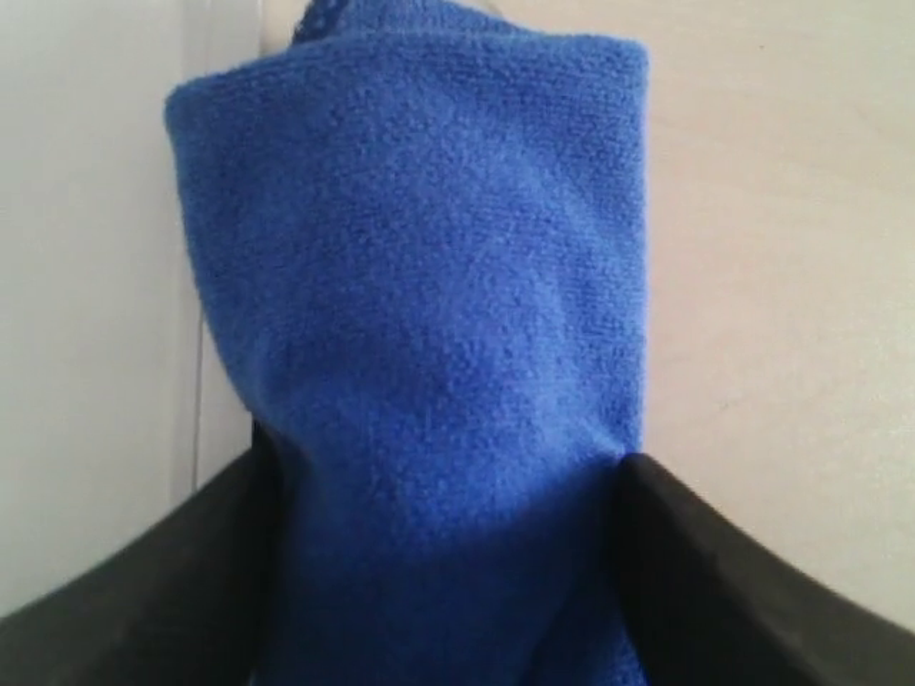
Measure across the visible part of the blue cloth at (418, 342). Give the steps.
Actual span ≈ 7.2 cm
Opposite edges: (216, 342), (645, 342)
Span in the image = 645 − 216 = 429 px
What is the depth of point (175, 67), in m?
0.142
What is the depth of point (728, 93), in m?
0.170
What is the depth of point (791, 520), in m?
0.159
